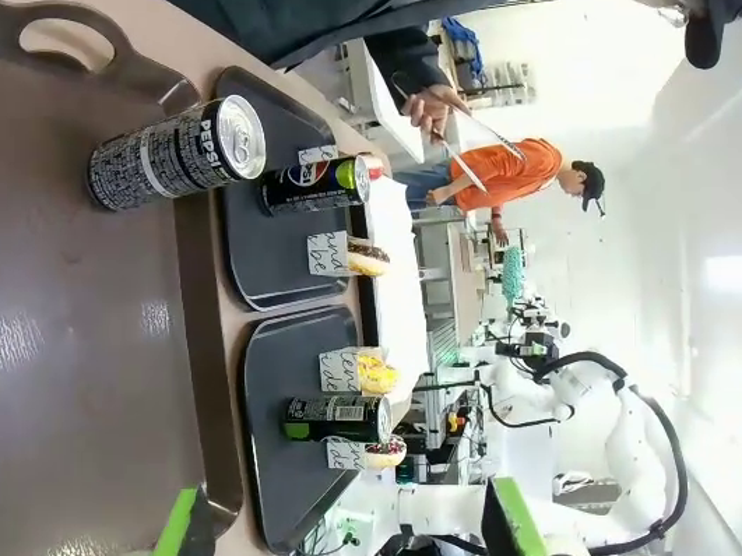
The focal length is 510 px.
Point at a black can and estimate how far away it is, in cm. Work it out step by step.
Location: (351, 417)
Edge pixels: (337, 396), (337, 436)
Size in the image = 436 - 396 = 40 px
Real size: about 4.4 cm
Distance from the camera = focal length * real size / size in the image = 510 * 4.4 / 40 = 56.1 cm
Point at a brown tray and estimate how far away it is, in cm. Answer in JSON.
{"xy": [53, 401], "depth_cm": 28.0}
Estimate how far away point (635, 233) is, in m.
3.55
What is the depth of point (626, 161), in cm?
347.2
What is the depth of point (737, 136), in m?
1.93
